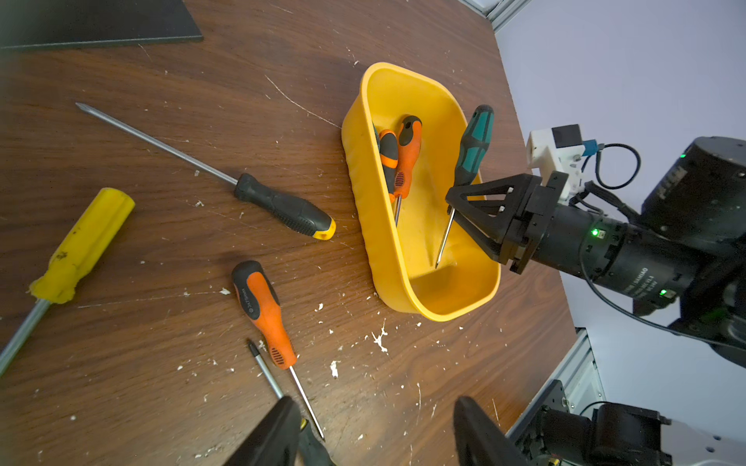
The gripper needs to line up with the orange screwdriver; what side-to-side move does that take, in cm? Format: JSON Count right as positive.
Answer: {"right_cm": -8.2}
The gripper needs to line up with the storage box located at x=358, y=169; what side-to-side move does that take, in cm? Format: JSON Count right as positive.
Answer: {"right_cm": -1.5}
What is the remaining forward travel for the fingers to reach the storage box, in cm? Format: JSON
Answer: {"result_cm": 20.6}
